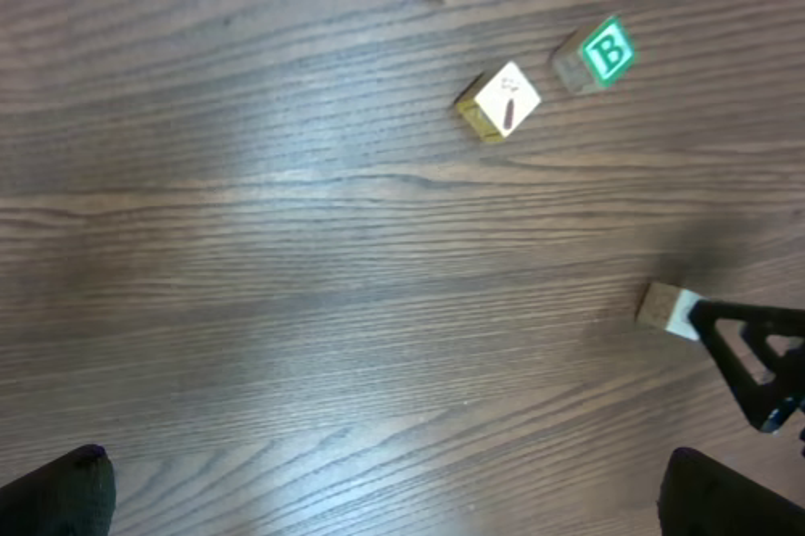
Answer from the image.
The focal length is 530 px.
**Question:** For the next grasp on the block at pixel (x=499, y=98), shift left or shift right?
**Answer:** Right.

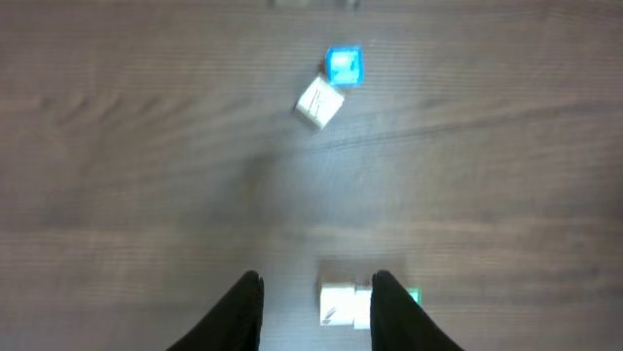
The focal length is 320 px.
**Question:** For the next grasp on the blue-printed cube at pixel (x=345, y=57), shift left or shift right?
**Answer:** Right.

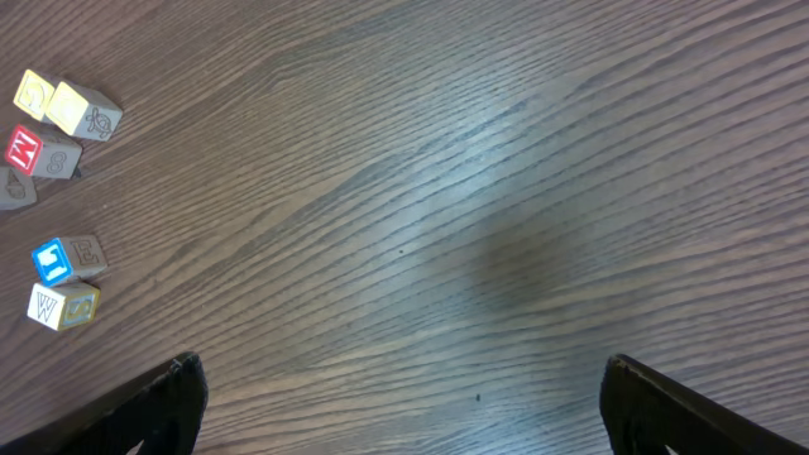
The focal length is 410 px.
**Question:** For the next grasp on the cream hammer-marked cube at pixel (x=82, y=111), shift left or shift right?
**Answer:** Left.

